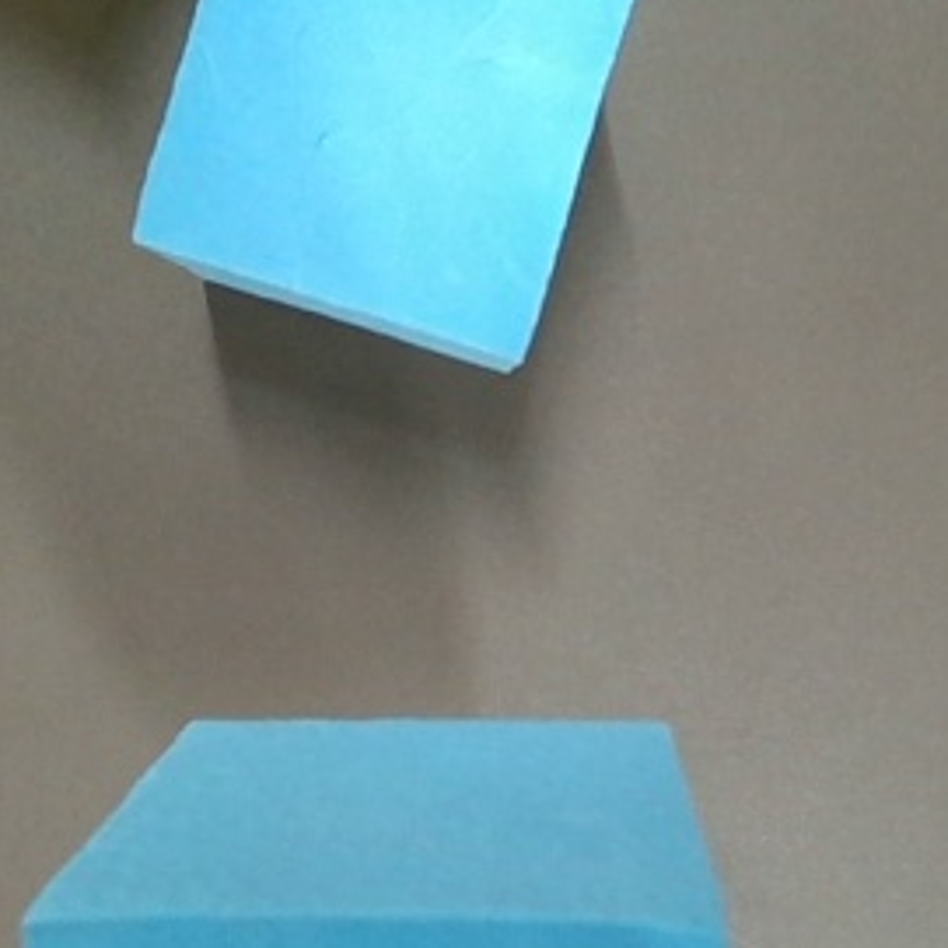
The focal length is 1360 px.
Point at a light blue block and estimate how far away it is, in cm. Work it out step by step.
Location: (400, 57)
Endpoints: (188, 46), (579, 168)
Apparent size = √((579 - 188)² + (168 - 46)²) = 410 px
Actual size ≈ 5.9 cm
Depth = focal length × actual size / apparent size = 1360 × 5.9 / 410 = 19.6 cm
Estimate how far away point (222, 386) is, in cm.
25.9
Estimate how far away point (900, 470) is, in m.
0.27
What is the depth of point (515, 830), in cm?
13.4
